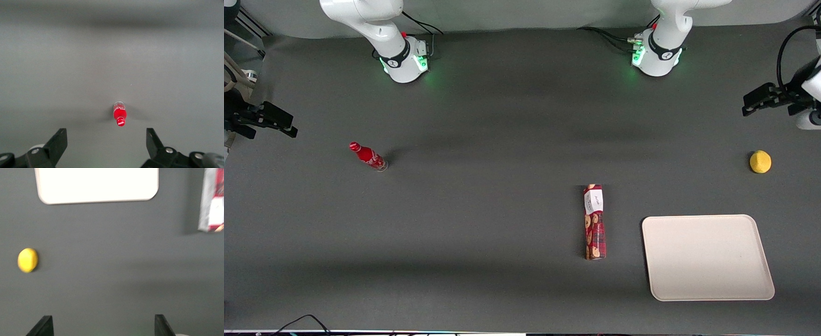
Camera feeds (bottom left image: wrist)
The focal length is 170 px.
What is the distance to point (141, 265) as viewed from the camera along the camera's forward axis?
1.958ft

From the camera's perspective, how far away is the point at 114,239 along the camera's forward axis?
1.915ft

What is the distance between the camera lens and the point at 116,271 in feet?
1.986

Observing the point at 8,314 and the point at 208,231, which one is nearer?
the point at 208,231

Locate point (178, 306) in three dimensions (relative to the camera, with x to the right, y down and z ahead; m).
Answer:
(0.243, 0.197, 0.618)

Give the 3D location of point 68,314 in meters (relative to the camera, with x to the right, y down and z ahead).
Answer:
(-0.161, 0.237, 0.645)

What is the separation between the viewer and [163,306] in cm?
62.1

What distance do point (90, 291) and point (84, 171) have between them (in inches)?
15.69

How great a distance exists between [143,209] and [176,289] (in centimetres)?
30.1

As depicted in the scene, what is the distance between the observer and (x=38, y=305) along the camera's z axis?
64.1 centimetres

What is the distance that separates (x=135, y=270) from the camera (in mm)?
601

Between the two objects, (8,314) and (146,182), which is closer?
(146,182)

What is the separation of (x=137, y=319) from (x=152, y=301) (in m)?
0.092

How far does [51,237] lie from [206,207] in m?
0.500

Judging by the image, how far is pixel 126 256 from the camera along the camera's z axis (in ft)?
1.947

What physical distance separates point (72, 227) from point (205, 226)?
1.380 feet

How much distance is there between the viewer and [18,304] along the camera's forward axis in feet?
2.109

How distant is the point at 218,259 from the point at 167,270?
0.571ft

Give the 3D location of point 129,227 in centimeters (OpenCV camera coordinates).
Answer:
(5.8, -8.0, 57.4)

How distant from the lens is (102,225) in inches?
22.70
